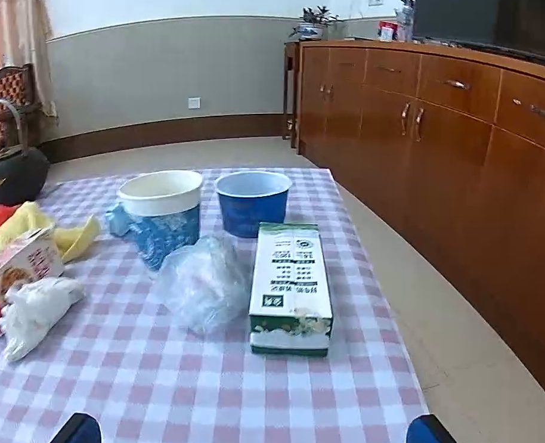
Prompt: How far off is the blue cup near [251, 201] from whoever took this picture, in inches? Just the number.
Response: 14.4

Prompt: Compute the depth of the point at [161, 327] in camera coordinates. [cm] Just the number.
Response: 26.1

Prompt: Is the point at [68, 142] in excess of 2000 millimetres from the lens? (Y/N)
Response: Y.

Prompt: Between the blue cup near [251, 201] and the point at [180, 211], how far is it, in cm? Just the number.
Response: 9.3

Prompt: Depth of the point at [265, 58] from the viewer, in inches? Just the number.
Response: 101.8

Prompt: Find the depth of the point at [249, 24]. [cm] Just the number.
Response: 243.7

